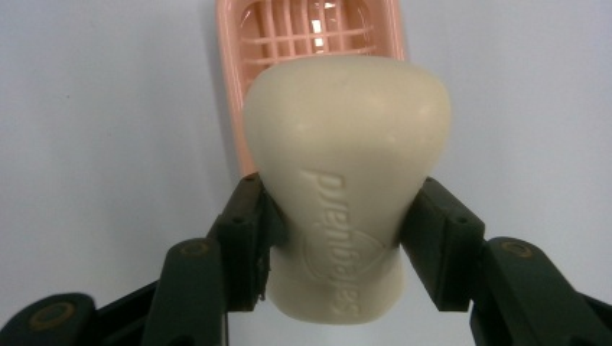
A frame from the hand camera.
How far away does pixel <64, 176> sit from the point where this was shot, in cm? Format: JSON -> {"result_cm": 15.9}
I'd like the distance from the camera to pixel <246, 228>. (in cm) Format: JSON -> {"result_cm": 7.0}
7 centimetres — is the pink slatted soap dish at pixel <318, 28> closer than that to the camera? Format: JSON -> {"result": false}
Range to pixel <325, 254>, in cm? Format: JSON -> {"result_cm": 8.6}
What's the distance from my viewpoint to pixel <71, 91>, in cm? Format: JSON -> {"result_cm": 15.3}
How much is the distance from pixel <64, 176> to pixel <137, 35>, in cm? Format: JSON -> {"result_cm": 8.1}
